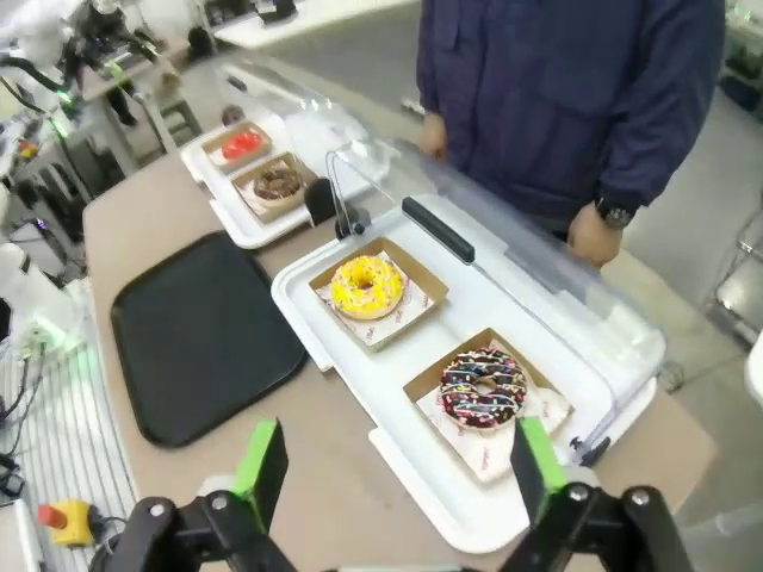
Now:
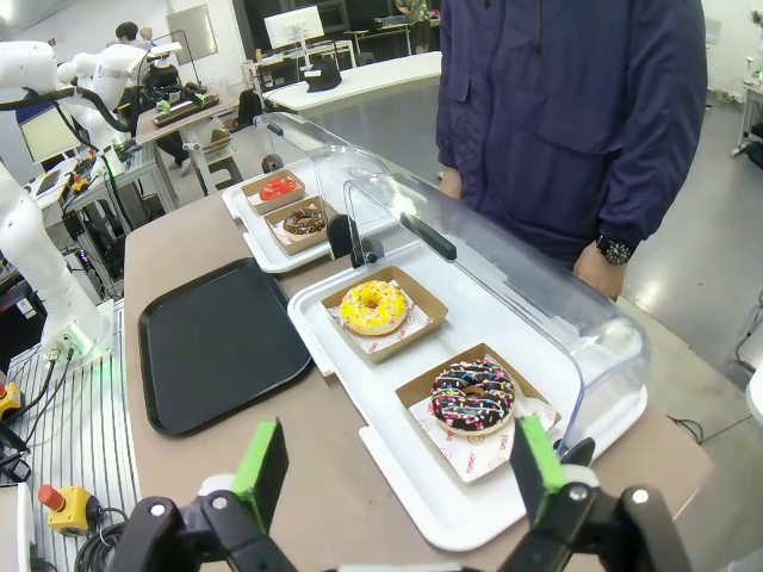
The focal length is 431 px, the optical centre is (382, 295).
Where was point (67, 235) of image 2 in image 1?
[21, 205]
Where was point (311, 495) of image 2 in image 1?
[326, 503]
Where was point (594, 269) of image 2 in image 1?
[592, 233]
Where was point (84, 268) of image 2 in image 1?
[42, 237]
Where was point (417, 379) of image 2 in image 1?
[424, 373]
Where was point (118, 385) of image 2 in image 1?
[98, 377]
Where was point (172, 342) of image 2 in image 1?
[149, 336]
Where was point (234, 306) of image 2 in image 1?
[211, 289]
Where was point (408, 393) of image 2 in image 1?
[415, 388]
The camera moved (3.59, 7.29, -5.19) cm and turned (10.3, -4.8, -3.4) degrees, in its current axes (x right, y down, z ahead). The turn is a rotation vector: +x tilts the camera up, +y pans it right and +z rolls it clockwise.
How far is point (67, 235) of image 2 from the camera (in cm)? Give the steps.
Match in image 1: (21, 205)
Lens distortion: too large to triangulate
Depth ≈ 200.6 cm
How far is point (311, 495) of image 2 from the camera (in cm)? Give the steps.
Match in image 1: (326, 503)
Lens distortion: too large to triangulate
Depth ≈ 42.8 cm
